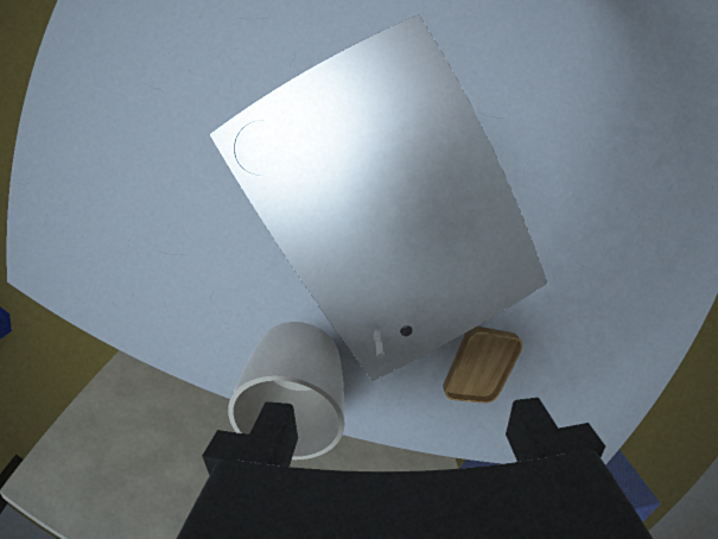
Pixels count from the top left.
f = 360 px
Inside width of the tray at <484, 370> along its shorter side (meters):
0.050
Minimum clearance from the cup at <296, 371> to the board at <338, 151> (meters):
0.009
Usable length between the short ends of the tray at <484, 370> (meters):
0.066
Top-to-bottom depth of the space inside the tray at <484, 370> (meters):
0.008
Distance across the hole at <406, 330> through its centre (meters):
0.009
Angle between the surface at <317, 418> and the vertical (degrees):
2
